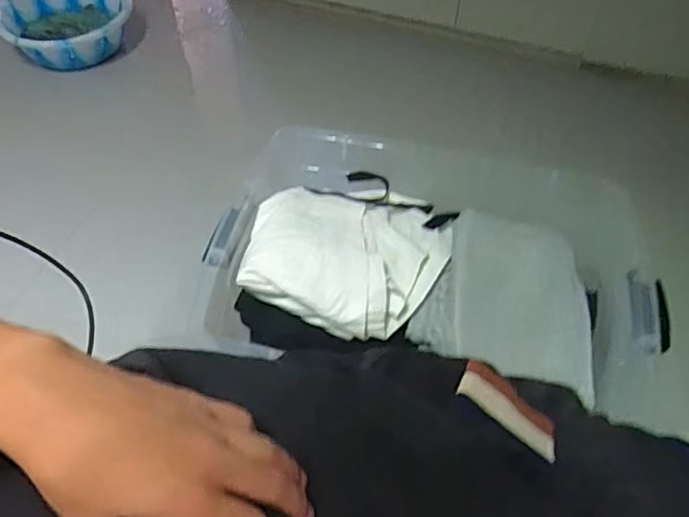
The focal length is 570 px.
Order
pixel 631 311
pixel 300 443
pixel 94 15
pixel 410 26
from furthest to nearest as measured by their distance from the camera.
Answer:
1. pixel 410 26
2. pixel 94 15
3. pixel 631 311
4. pixel 300 443

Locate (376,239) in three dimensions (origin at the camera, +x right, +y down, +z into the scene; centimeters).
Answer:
(4.7, -2.9, 83.6)

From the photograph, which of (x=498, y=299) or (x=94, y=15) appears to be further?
(x=94, y=15)

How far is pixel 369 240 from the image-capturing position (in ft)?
2.744

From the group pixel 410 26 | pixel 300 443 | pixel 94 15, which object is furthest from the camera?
pixel 410 26

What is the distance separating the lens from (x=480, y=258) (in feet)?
2.876

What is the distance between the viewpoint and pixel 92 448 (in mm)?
260

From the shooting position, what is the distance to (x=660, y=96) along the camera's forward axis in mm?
1384

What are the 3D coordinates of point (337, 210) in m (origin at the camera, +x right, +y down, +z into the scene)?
(-0.010, -0.074, 0.873)

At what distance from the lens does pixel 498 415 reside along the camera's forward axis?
448 millimetres

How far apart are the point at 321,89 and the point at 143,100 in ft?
1.964

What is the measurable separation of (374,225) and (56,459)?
655mm

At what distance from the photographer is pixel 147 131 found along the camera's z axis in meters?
1.995

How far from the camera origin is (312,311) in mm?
748

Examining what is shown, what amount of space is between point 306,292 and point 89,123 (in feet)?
4.885

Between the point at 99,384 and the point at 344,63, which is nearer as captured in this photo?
the point at 99,384

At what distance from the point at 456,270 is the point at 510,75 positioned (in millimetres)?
1214

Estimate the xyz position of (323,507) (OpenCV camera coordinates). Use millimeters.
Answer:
(-13, 156, 355)

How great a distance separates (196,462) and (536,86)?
177.8 cm

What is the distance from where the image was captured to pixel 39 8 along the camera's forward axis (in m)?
1.481

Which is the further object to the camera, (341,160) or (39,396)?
(341,160)

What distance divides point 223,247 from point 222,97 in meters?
1.230

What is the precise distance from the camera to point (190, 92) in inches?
71.49
